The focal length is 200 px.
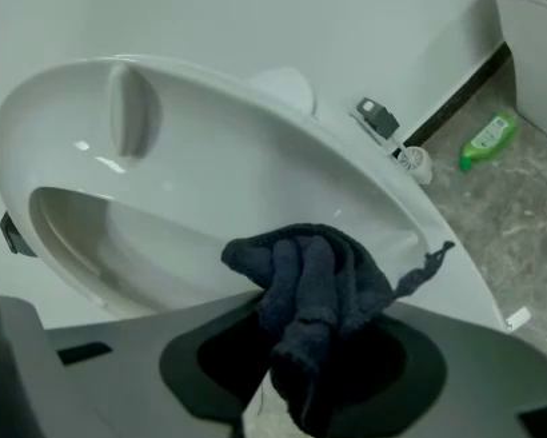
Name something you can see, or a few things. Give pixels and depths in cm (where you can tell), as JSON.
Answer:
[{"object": "raised toilet seat", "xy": [207, 138]}, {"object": "dark cloth", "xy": [307, 283], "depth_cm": 9.5}]

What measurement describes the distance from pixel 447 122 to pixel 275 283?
2.686 feet

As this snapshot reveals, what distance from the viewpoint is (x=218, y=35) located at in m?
0.274

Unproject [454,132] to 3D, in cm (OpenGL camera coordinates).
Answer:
(61.4, 28.3, -48.3)

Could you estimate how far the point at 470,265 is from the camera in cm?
17.2

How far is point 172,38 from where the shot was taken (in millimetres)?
262

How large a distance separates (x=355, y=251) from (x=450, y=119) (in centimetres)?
78.6

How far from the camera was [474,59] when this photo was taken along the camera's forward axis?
31.9 cm

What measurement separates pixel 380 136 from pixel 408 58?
0.730 feet

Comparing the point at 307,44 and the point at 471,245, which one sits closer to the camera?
the point at 307,44

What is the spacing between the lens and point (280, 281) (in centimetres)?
9.9

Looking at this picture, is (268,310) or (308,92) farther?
(308,92)

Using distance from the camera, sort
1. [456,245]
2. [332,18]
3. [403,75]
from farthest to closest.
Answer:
[403,75]
[332,18]
[456,245]

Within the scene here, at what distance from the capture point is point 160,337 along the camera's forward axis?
6.6cm

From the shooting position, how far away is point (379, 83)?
38.4 centimetres

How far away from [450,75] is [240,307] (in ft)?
2.495

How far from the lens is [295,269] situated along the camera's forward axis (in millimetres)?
102

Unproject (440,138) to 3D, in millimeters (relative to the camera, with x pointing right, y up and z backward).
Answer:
(583, 273, -522)
